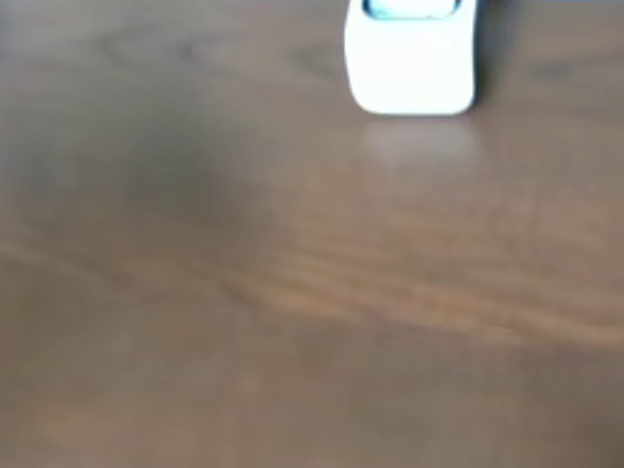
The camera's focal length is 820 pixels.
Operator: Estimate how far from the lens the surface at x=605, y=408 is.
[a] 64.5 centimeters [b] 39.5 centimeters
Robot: b
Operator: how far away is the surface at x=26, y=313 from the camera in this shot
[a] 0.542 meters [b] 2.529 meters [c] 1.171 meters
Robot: a
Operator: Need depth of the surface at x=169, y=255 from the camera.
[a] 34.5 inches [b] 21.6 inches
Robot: b
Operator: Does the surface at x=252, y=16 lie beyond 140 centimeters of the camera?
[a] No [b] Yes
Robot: a
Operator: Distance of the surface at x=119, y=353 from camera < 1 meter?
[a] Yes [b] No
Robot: a
